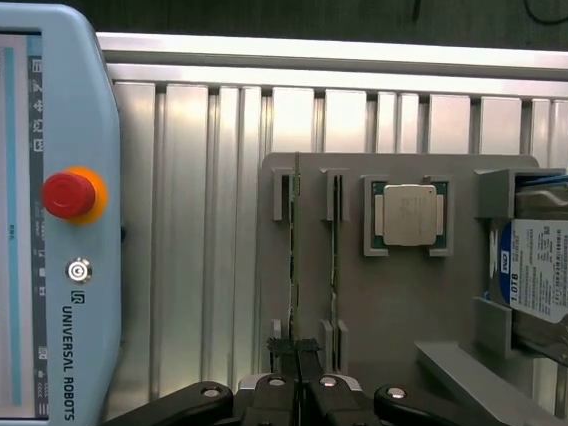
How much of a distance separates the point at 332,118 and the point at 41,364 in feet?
0.89

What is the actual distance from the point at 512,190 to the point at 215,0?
112.9 centimetres

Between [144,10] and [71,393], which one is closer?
[71,393]

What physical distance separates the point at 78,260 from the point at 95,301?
3.0cm

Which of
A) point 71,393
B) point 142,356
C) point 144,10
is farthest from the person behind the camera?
point 144,10

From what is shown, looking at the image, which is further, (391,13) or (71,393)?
(391,13)

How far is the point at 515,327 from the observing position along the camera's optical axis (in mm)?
258

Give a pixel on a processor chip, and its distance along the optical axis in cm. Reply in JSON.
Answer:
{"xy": [411, 214], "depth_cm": 28.0}

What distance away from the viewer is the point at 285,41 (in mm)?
301

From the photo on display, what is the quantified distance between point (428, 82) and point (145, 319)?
11.06 inches

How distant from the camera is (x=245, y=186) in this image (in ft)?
0.98

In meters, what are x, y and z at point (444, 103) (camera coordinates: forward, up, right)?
(0.304, 0.083, 0.122)

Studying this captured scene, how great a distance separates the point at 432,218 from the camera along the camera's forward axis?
11.07 inches

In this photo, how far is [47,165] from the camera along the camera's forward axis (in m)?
0.25

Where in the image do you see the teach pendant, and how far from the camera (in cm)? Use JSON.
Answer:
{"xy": [38, 224], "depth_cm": 25.9}

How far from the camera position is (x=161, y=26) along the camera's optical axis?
1.14 m

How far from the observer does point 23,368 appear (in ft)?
0.86

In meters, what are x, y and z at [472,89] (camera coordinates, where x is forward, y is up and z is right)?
(0.305, 0.094, 0.144)

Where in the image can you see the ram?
(297, 243)

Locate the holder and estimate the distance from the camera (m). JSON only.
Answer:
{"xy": [397, 303], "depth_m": 0.293}

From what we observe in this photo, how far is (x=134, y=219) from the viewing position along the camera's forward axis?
0.966 feet
